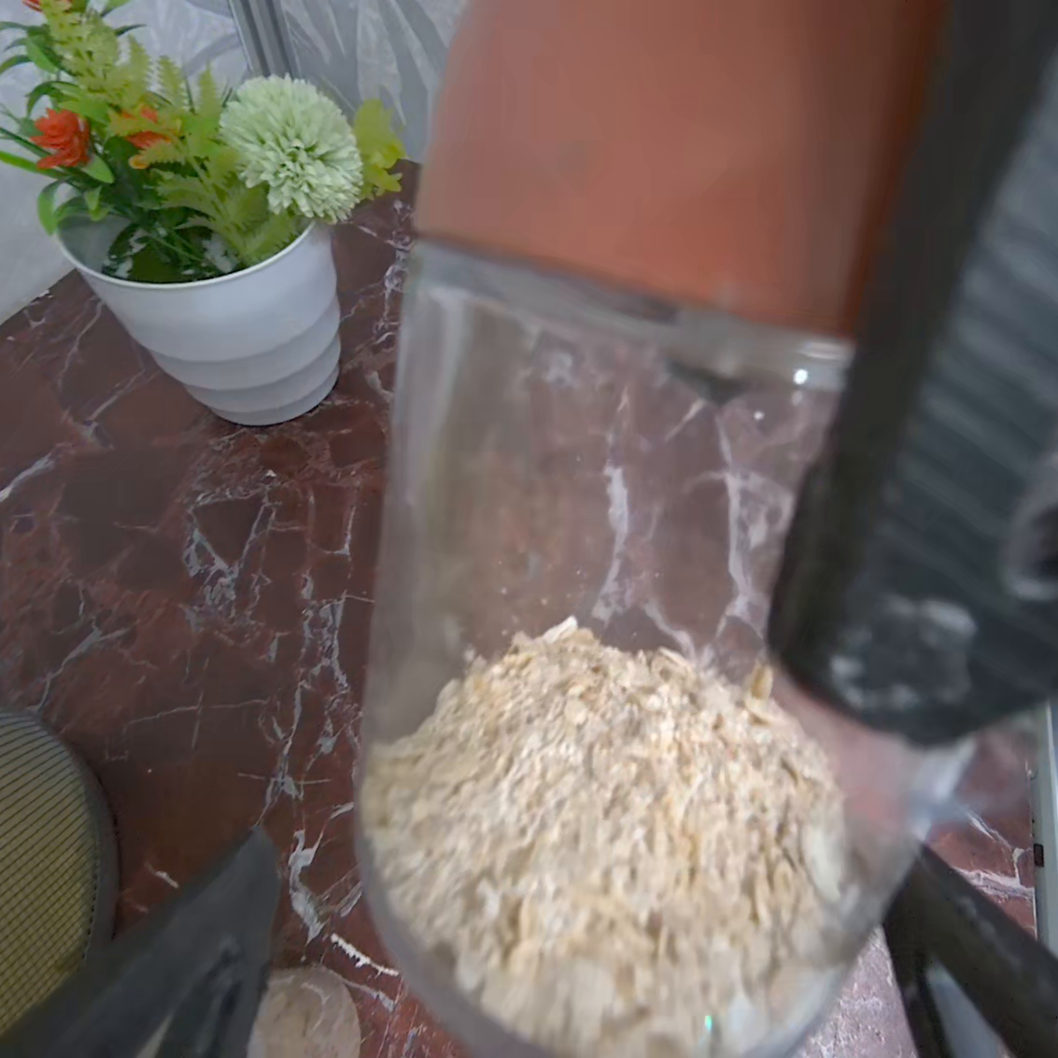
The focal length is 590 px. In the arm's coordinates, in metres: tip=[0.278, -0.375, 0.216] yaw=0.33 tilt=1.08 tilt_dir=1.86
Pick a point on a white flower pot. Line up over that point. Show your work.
White flower pot: pixel (242, 332)
Where the gripper would land: (555, 928)
Gap right in the image ≈ -0.174 m
Gap up in the image ≈ 0.248 m
Image right, in the arm's axes = (cos(yaw), sin(yaw)) = (cos(0.33), sin(0.33)) = (0.946, 0.324)
Image up, in the arm's axes = (-sin(yaw), cos(yaw)) = (-0.324, 0.946)
Move = gap right × image right + gap up × image up = -0.174 × (0.946, 0.324) + 0.248 × (-0.324, 0.946) = (-0.245, 0.178) m
New position = tip + move = (0.278, -0.375) + (-0.245, 0.178) = (0.033, -0.197) m
Distance to move = √((-0.245)² + 0.178²) = 0.303 m
Already lined up (within 0.02 m)? 0.303 ≥ 0.02, so no
